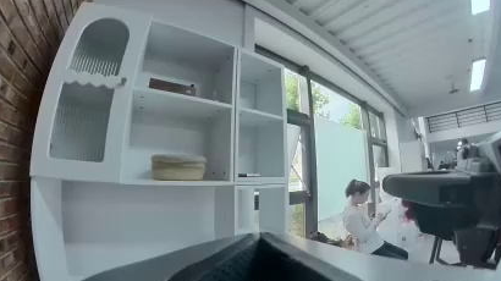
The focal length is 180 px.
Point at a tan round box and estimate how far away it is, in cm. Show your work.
Pixel: (179, 166)
Opposite edges: (152, 167), (204, 167)
Apparent size = 204 - 152 = 52 px
True size ~ 19.5 cm
Distance = focal length * true size / apparent size = 180 * 19.5 / 52 = 67.5 cm
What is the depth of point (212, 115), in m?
0.840
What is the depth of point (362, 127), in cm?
295.8
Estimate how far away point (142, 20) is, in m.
0.541
